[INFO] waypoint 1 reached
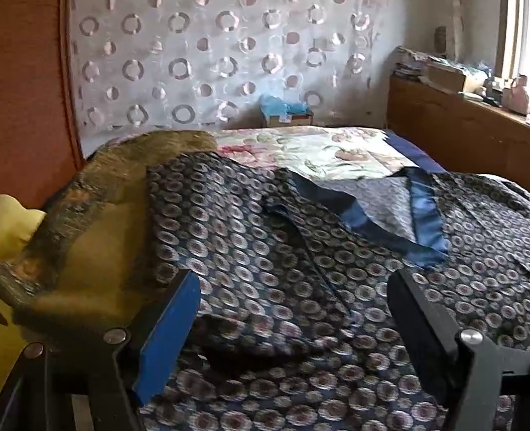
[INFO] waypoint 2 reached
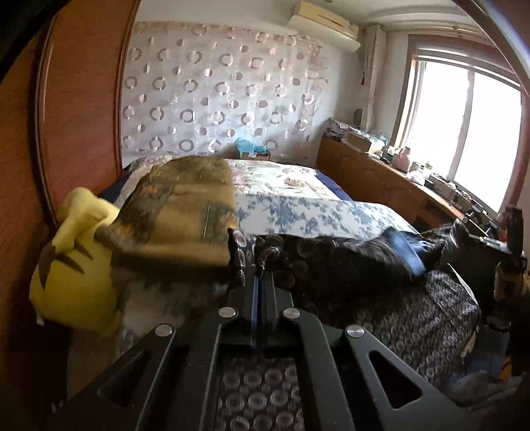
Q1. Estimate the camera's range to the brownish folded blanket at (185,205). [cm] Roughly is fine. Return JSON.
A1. {"estimate_cm": 29}

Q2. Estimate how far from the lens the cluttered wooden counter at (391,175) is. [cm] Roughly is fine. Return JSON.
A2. {"estimate_cm": 151}

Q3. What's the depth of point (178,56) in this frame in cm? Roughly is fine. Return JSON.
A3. {"estimate_cm": 141}

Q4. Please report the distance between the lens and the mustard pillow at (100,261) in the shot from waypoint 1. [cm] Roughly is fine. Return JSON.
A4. {"estimate_cm": 22}

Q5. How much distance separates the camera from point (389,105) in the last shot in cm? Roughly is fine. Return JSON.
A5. {"estimate_cm": 171}

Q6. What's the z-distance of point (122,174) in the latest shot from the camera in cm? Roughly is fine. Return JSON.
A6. {"estimate_cm": 109}

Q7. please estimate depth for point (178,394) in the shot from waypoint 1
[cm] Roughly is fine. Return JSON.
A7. {"estimate_cm": 17}

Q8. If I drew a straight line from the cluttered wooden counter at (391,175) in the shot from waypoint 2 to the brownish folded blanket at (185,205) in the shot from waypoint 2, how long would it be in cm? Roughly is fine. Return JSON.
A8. {"estimate_cm": 180}

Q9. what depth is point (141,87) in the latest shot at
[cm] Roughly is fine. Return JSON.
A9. {"estimate_cm": 149}

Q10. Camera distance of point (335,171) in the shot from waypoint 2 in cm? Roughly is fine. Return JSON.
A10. {"estimate_cm": 218}

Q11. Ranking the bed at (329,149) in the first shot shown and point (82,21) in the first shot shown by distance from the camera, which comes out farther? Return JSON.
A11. {"estimate": "point (82,21) in the first shot shown"}

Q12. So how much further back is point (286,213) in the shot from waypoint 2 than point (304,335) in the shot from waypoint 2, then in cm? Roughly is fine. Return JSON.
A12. {"estimate_cm": 37}

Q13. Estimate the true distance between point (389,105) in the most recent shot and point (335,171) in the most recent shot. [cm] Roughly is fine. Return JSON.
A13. {"estimate_cm": 108}

